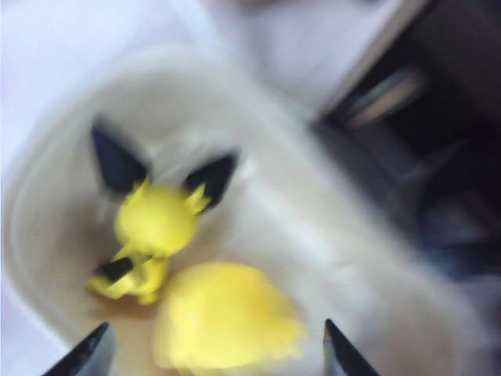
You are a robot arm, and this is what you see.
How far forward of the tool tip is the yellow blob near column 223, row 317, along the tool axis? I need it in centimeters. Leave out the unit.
3
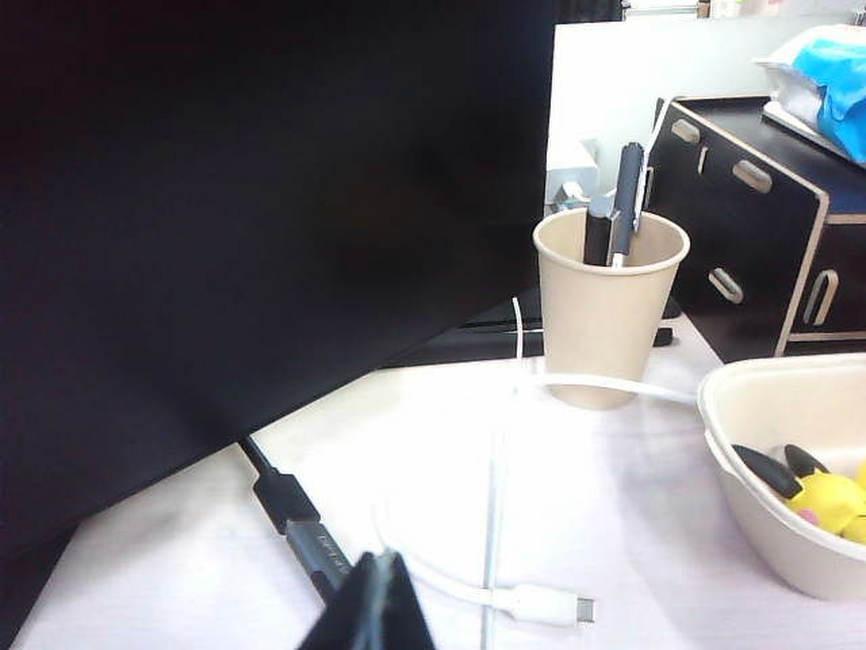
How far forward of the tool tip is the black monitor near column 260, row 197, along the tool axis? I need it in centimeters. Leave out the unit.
15
